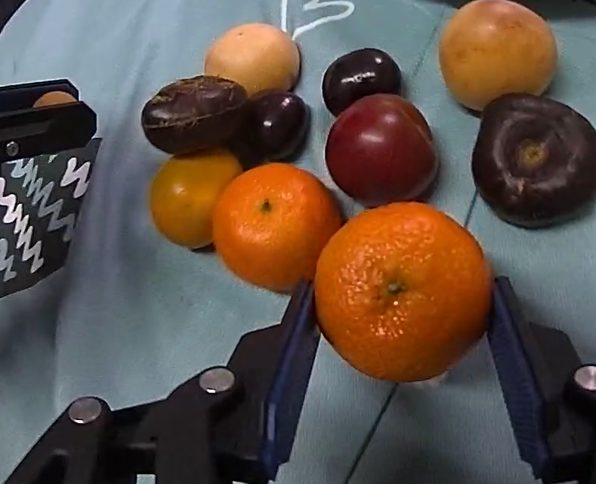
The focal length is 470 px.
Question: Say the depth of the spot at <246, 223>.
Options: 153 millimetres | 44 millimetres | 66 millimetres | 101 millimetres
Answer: 153 millimetres

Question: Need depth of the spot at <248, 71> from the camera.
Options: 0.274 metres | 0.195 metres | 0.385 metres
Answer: 0.195 metres

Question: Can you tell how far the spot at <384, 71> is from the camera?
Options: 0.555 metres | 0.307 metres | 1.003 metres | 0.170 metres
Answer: 0.170 metres

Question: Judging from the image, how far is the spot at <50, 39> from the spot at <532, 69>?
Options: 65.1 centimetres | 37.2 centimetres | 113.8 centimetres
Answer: 37.2 centimetres

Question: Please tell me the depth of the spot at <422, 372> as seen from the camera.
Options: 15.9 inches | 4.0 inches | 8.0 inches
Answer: 4.0 inches

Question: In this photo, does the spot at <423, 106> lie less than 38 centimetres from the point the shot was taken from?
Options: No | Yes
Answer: Yes

